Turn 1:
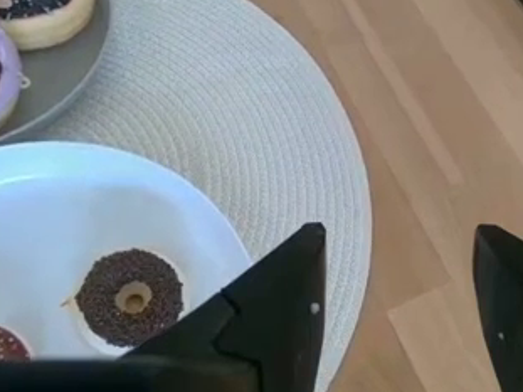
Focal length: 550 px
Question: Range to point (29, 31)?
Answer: Somewhere near 319 millimeters.

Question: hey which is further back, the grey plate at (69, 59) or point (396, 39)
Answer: I think point (396, 39).

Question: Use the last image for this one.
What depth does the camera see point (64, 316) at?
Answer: Point (64, 316) sits about 272 millimeters away.

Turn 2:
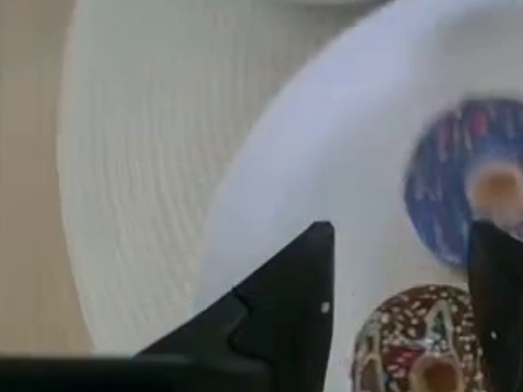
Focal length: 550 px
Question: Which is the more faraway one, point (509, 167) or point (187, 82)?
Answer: That's point (187, 82).

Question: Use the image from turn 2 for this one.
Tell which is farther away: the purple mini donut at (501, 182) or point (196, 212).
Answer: Point (196, 212), it's more distant.

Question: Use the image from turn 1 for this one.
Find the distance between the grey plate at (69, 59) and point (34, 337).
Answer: 156 millimeters or so.

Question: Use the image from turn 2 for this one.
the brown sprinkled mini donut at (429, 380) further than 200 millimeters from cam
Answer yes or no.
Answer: no

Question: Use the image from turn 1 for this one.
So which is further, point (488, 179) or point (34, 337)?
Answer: Point (488, 179) is the farther one.

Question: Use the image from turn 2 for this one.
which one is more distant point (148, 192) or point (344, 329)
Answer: Point (148, 192), I'd say.

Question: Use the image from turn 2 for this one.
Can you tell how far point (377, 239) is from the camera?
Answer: 159 millimeters, roughly.

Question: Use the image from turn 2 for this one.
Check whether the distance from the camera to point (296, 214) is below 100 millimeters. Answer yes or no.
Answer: no

